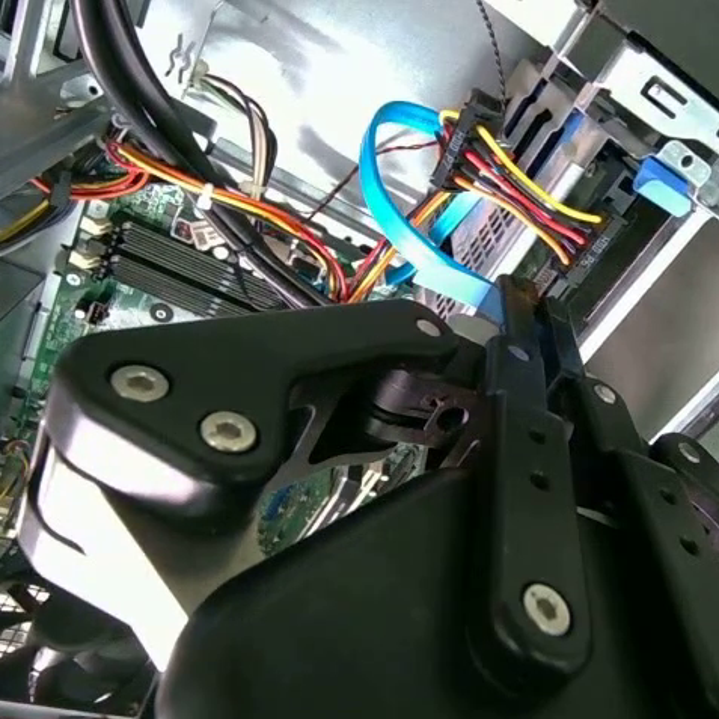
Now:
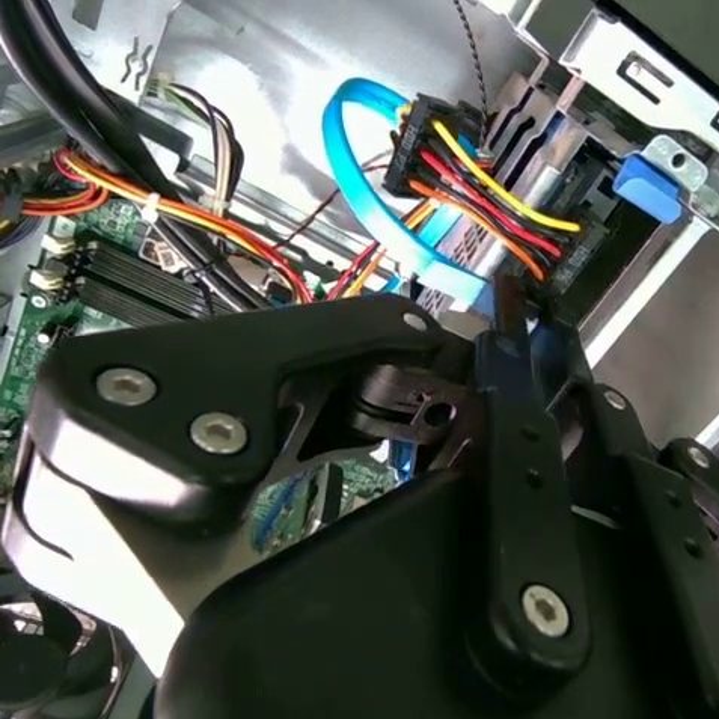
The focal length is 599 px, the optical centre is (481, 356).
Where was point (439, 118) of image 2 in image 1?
[483, 124]
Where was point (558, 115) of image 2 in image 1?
[576, 112]
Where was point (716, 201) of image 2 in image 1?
[716, 192]
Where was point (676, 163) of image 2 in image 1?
[684, 163]
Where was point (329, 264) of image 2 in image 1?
[347, 240]
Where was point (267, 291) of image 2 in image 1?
[293, 266]
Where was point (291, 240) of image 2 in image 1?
[312, 218]
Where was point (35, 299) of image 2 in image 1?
[70, 277]
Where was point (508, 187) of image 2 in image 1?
[533, 178]
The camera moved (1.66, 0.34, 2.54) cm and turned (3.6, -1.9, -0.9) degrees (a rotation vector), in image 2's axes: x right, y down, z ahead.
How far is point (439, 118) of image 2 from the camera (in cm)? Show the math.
Match in image 1: (483, 124)
Lens distortion: small
Without the rotation = (483, 124) rotated by (-3.6, 1.9, 0.9) degrees = (506, 166)
Shift in x = 506 - 439 = 67 px
Pixels from centre = 506 - 481 = 25 px
Depth = (focal length · move right - pixels from centre · move ahead) / shift = (599 · 1.66 - 25 · 2.54) / 67 = (994.34 - 63.5) / 67 = 930.84 / 67 = 13.9 cm
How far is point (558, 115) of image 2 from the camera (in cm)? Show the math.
Match in image 1: (576, 112)
Lens distortion: small
Without the rotation = (576, 112) rotated by (-3.6, 1.9, 0.9) degrees = (598, 155)
Shift in x = 598 - 558 = 40 px
Pixels from centre = 598 - 481 = 117 px
Depth = (focal length · move right - pixels from centre · move ahead) / shift = (599 · 1.66 - 117 · 2.54) / 40 = (994.34 - 297.18) / 40 = 697.16 / 40 = 17.4 cm
